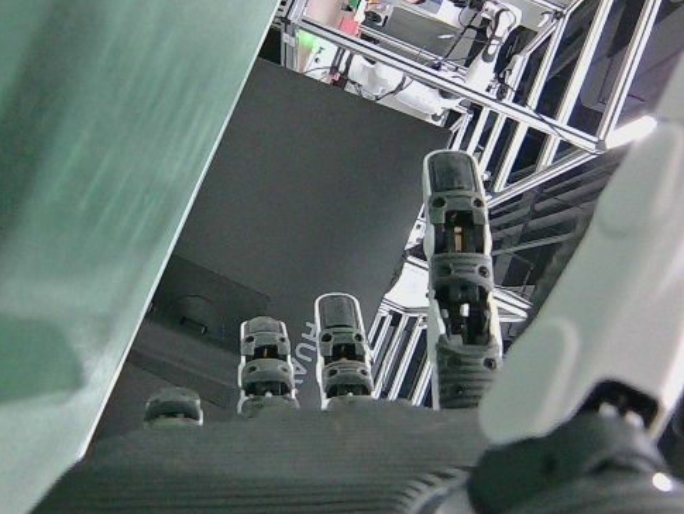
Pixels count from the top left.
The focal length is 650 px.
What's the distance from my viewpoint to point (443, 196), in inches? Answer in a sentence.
In camera coordinates, point (443, 196) has a depth of 7.1 inches.

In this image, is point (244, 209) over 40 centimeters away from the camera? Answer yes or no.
yes

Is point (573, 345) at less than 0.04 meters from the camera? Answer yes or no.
no

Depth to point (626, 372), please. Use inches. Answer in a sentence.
The distance from the camera to point (626, 372) is 2.7 inches.

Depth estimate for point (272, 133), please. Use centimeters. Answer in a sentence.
The estimated depth of point (272, 133) from the camera is 60.1 centimeters.

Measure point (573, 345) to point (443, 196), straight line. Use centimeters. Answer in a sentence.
The Euclidean distance from point (573, 345) to point (443, 196) measures 11.3 centimeters.

